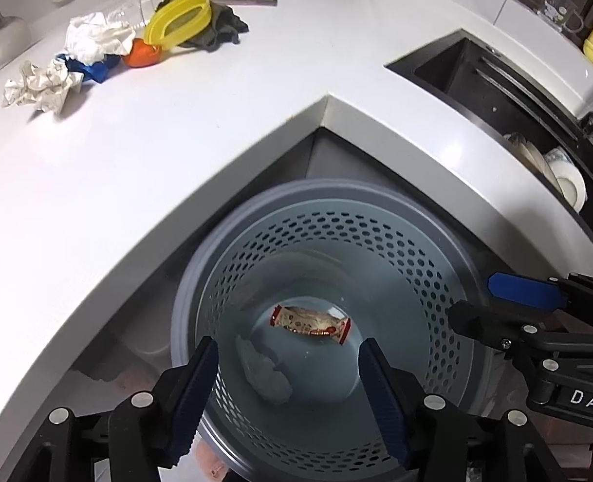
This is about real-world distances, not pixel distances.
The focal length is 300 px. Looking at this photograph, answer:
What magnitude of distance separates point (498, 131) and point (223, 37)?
0.578 metres

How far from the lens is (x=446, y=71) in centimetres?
42.9

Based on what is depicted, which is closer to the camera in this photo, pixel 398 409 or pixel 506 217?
pixel 398 409

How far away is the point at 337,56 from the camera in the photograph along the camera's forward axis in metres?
0.255

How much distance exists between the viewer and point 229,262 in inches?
9.72

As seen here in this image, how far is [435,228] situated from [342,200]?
89mm

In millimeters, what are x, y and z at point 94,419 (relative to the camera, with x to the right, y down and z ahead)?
(-62, 53, 63)

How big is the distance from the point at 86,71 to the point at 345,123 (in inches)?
9.43

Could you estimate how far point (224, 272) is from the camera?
24.8 centimetres

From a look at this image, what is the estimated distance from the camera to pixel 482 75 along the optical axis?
45.4cm

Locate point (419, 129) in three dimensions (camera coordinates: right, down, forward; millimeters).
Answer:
(99, -91, 214)

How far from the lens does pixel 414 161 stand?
0.215 metres

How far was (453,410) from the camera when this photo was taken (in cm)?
6.6

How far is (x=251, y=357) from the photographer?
1.213ft

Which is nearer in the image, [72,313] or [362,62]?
[72,313]

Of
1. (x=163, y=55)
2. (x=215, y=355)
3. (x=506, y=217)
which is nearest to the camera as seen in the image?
(x=215, y=355)

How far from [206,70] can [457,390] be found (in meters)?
0.355

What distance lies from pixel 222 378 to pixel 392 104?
0.287m

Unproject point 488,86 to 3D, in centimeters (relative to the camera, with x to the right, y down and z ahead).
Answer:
(39.3, -32.8, 46.2)

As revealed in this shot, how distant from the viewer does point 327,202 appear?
0.877 feet

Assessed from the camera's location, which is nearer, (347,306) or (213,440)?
(213,440)

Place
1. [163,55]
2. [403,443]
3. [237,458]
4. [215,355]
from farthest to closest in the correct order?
[163,55]
[237,458]
[215,355]
[403,443]

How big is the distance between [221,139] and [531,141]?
641 millimetres
